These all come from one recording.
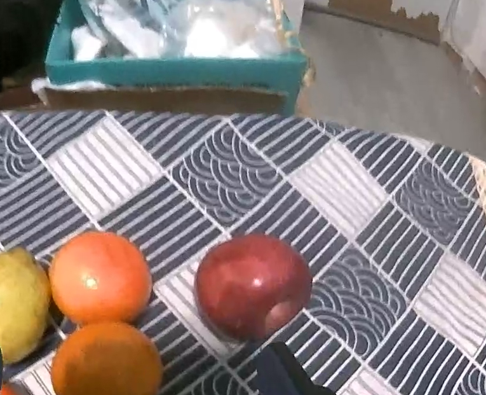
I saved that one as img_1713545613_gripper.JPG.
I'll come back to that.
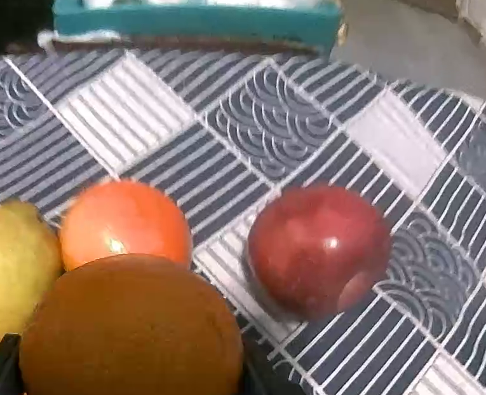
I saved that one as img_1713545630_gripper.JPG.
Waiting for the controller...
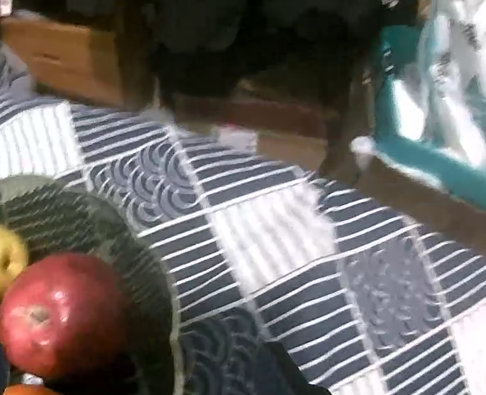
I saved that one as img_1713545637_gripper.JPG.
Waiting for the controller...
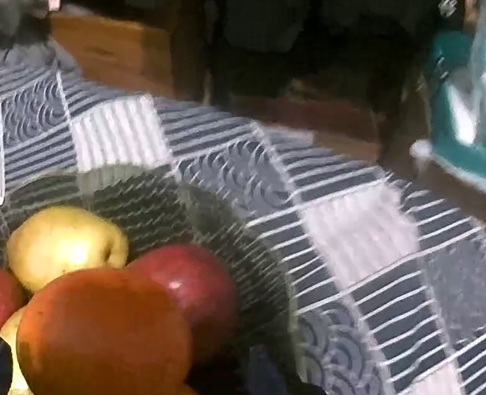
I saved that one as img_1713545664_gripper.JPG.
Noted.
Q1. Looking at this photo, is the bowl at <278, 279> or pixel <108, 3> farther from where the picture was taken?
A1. pixel <108, 3>

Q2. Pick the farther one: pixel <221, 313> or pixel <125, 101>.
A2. Probably pixel <125, 101>.

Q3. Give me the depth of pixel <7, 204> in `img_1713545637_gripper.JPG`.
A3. Around 25.2 cm.

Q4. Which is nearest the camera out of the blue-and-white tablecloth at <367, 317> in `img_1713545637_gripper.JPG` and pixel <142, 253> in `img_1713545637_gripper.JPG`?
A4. Looks like pixel <142, 253> in `img_1713545637_gripper.JPG`.

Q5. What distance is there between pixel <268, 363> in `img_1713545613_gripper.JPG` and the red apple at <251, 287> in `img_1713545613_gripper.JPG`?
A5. The distance is about 11.4 cm.

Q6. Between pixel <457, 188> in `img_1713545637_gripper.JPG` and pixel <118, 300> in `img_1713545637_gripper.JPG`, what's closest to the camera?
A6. Pretty sure it's pixel <118, 300> in `img_1713545637_gripper.JPG`.

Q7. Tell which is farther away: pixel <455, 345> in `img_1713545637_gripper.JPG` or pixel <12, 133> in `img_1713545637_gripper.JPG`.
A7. Pixel <12, 133> in `img_1713545637_gripper.JPG` is farther.

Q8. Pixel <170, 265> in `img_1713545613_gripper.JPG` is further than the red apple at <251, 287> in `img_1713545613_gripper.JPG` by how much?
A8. Around 6.4 cm deeper.

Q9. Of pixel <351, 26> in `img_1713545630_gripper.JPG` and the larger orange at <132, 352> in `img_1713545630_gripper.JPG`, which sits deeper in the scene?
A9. My answer is pixel <351, 26> in `img_1713545630_gripper.JPG`.

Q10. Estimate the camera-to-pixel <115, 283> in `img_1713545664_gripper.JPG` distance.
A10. Looks like 12.8 cm.

